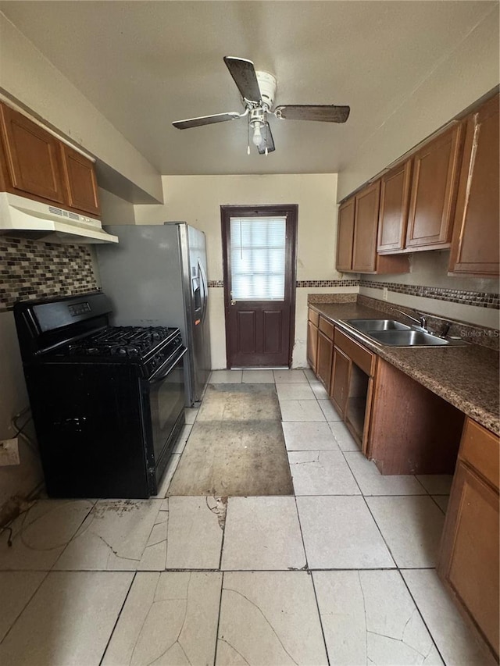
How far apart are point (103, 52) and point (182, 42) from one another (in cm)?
42

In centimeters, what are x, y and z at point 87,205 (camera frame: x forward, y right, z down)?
(176, -109, -85)

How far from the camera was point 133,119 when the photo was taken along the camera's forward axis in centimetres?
196

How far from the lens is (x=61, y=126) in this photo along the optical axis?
1.51 m

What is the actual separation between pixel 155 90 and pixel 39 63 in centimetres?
59

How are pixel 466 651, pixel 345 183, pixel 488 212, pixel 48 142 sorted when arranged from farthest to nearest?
pixel 345 183
pixel 48 142
pixel 488 212
pixel 466 651

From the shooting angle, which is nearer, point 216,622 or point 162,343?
point 216,622

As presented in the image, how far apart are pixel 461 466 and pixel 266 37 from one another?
2122 millimetres

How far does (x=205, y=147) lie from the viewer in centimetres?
245

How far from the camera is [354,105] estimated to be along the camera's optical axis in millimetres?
1827

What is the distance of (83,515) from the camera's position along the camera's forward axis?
1549mm

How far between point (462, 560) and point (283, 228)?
322 centimetres

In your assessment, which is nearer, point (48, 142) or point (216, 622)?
point (216, 622)

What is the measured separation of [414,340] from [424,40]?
173 cm

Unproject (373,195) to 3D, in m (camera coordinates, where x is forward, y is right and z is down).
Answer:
(2.36, 1.10, -1.23)

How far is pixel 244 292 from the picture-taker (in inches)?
138

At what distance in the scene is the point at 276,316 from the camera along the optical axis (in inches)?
140

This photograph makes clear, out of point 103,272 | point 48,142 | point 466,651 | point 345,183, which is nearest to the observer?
point 466,651

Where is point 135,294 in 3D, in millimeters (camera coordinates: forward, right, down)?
(2416, -1045, -350)

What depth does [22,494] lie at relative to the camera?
1598 mm

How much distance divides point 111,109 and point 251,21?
3.79ft

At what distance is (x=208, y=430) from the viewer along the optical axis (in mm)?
2334

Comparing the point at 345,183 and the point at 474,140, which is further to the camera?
the point at 345,183
